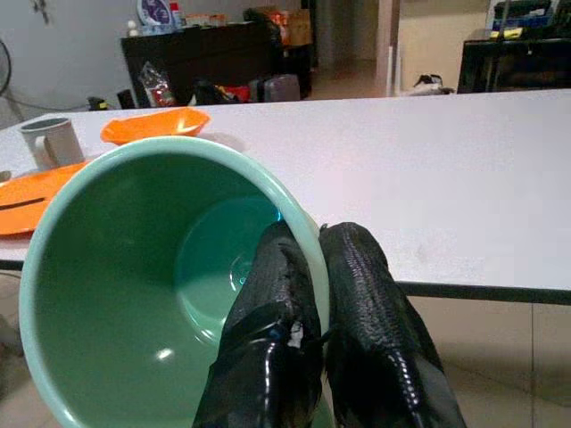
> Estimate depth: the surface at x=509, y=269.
~11.2 in
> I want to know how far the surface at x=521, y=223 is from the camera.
~13.3 in
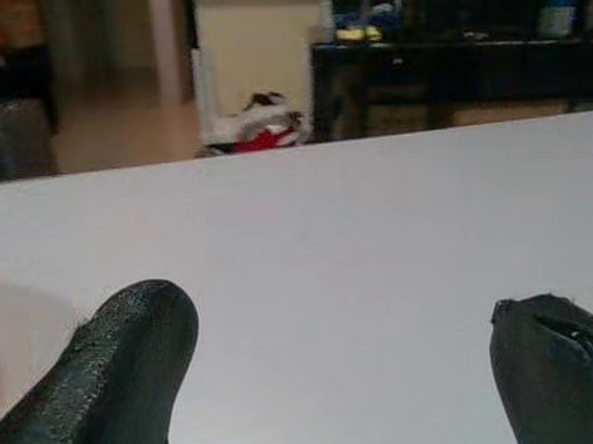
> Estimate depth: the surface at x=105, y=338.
~2.9 in
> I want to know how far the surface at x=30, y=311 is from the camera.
~14.6 in
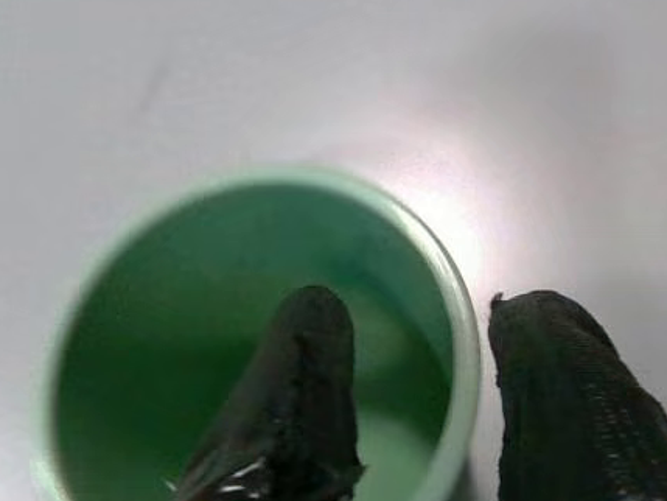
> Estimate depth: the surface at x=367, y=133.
~8.4 in
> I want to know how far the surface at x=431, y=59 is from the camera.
~8.7 in
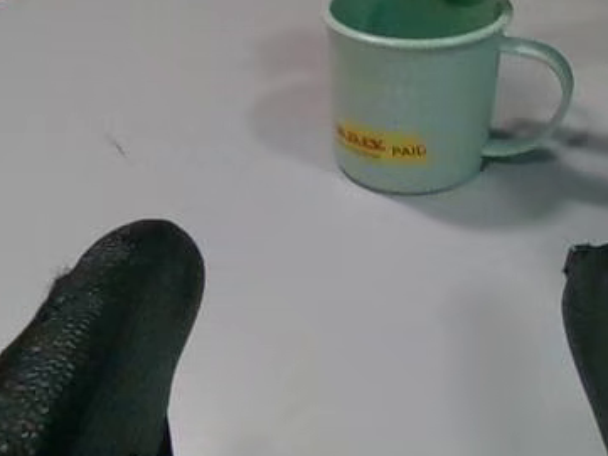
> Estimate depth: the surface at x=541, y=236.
~11.3 in
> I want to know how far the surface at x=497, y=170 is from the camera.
~12.8 in
